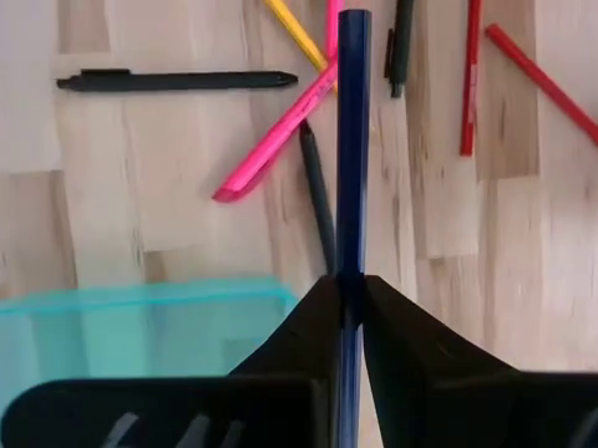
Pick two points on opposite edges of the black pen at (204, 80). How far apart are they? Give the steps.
Actual size ≈ 14.8 cm
Endpoints: (57, 80), (297, 80)
Size in the image = 297 - 57 = 240 px
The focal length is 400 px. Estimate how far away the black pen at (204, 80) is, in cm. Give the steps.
Depth = focal length * actual size / size in the image = 400 * 14.8 / 240 = 24.7 cm
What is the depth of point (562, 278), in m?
0.28
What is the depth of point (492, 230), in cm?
27.2
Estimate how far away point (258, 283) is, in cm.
26.6
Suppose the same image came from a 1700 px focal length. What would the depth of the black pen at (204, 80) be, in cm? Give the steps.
Depth = focal length * actual size / size in the image = 1700 * 14.8 / 240 = 104.8 cm
